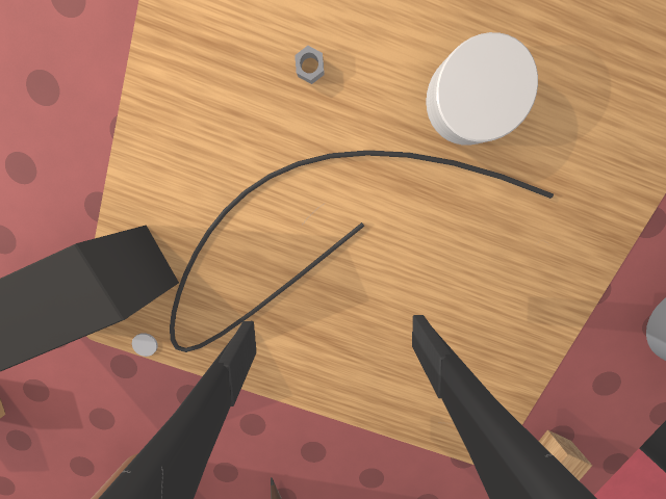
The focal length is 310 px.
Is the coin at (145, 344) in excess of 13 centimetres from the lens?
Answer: yep
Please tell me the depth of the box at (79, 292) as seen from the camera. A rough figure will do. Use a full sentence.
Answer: The estimated depth of the box at (79, 292) from the camera is 16 centimetres.
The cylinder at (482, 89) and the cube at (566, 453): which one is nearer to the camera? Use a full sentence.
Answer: Between the cylinder at (482, 89) and the cube at (566, 453), the one that comes first in depth is the cylinder.
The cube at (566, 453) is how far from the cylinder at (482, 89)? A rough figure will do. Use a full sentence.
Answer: distance from the cylinder at (482, 89) to the cube at (566, 453) is roughly 26 centimetres
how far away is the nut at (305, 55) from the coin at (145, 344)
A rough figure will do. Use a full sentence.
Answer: The Euclidean distance from the coin at (145, 344) to the nut at (305, 55) measures 23 centimetres.
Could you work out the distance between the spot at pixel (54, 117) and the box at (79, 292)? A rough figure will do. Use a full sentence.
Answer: The distance of the spot at pixel (54, 117) from the box at (79, 292) is about 12 centimetres.
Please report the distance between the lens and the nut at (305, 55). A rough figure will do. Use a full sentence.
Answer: As far as I can tell, the nut at (305, 55) is 18 centimetres from the camera.
